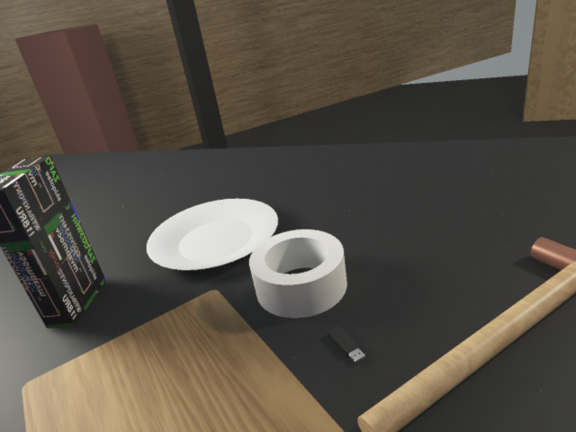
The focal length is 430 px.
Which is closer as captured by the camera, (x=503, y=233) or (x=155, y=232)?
(x=503, y=233)

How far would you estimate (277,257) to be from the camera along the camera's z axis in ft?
1.79

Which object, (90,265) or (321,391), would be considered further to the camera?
(90,265)

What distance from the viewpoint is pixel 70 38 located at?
173.4 centimetres

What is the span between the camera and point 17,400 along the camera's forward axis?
44.1cm

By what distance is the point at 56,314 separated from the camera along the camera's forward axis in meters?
0.52

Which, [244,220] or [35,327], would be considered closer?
[35,327]

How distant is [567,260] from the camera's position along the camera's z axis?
1.547 feet

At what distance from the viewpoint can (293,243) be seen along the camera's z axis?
54.8 centimetres

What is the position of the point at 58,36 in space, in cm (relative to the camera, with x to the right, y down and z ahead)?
(-92.4, -72.3, 172.2)

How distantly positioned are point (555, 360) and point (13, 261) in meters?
0.57

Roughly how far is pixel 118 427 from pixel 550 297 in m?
0.43

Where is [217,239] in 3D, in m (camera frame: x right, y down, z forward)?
(-0.108, 0.037, 0.656)

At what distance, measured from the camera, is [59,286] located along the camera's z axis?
51.1 centimetres

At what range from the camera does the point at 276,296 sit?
0.48m

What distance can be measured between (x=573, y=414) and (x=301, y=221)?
41.9cm

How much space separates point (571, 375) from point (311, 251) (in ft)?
0.96
